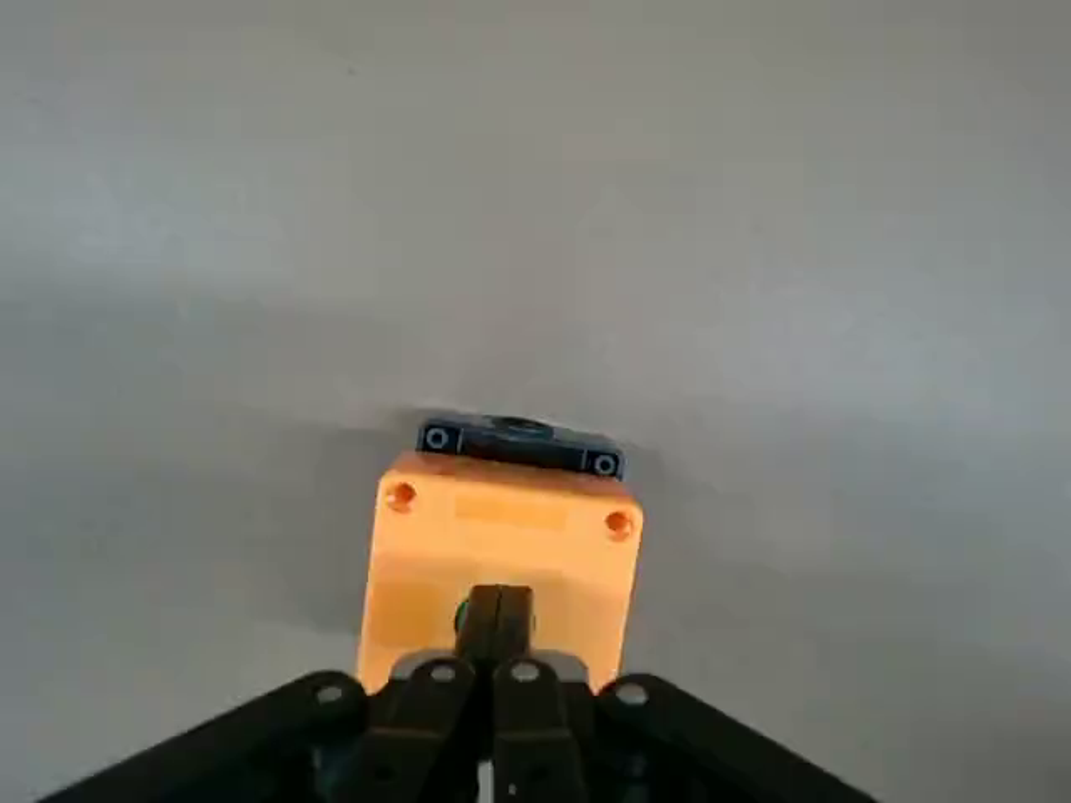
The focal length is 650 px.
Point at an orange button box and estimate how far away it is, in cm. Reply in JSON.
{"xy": [504, 559], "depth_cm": 17.0}
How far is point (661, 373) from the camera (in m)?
0.25
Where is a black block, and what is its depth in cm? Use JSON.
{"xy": [517, 445], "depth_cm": 21.7}
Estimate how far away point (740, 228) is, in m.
0.24
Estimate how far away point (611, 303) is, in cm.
24.3
